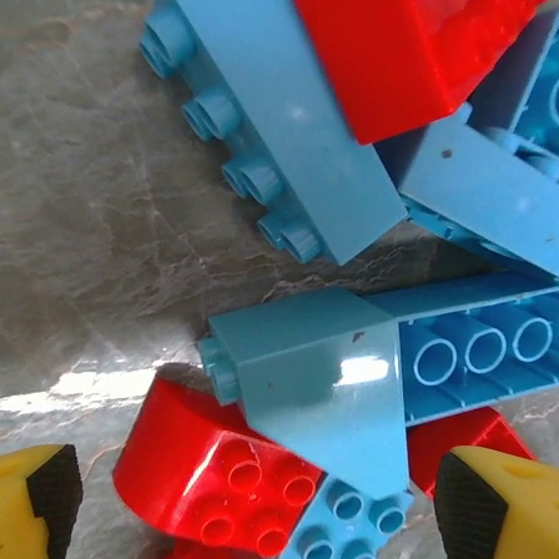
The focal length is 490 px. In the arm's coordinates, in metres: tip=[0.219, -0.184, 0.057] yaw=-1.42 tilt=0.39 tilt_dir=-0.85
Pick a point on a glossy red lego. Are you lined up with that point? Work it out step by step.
Glossy red lego: pixel (201, 478)
Where the gripper would land: (214, 391)
Offset right in the image ~ -0.006 m
Offset up in the image ~ -0.018 m
Image right, in the arm's axes = (cos(yaw), sin(yaw)) = (cos(-1.42), sin(-1.42)) = (0.150, -0.989)
Image up, in the arm's axes = (-sin(yaw), cos(yaw)) = (0.989, 0.150)
Move = offset right * image right + offset up * image up = -0.006 * (0.150, -0.989) + (-0.018) * (0.989, 0.150) = (-0.019, 0.003) m
Target = tip + move = (0.219, -0.184) + (-0.019, 0.003) = (0.200, -0.181) m
Length of the move = sqrt((-0.019)**2 + 0.003**2) = 0.019 m
Lined up (within 0.02 m)? 0.019 < 0.02, so yes
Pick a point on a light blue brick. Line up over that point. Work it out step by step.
Light blue brick: pixel (306, 361)
Where the gripper would land: (214, 391)
Offset right in the image ~ 0.016 m
Offset up in the image ~ 0.015 m
Image right, in the arm's axes = (cos(yaw), sin(yaw)) = (cos(-1.42), sin(-1.42)) = (0.150, -0.989)
Image up, in the arm's axes = (-sin(yaw), cos(yaw)) = (0.989, 0.150)
Move = offset right * image right + offset up * image up = 0.016 * (0.150, -0.989) + 0.015 * (0.989, 0.150) = (0.017, -0.014) m
Target = tip + move = (0.219, -0.184) + (0.017, -0.014) = (0.236, -0.198) m
Length of the move = sqrt(0.017**2 + (-0.014)**2) = 0.022 m
Lined up before moving (within 0.02 m)? 0.022 >= 0.02, so no
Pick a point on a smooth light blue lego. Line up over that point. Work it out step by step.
Smooth light blue lego: pixel (235, 41)
Where the gripper would land: (214, 391)
Offset right in the image ~ 0.002 m
Offset up in the image ~ 0.078 m
Image right, in the arm's axes = (cos(yaw), sin(yaw)) = (cos(-1.42), sin(-1.42)) = (0.150, -0.989)
Image up, in the arm's axes = (-sin(yaw), cos(yaw)) = (0.989, 0.150)
Move = offset right * image right + offset up * image up = 0.002 * (0.150, -0.989) + 0.078 * (0.989, 0.150) = (0.077, 0.010) m
Target = tip + move = (0.219, -0.184) + (0.077, 0.010) = (0.296, -0.174) m
Length of the move = sqrt(0.077**2 + 0.010**2) = 0.078 m
Lined up before moving (within 0.02 m)? 0.078 >= 0.02, so no
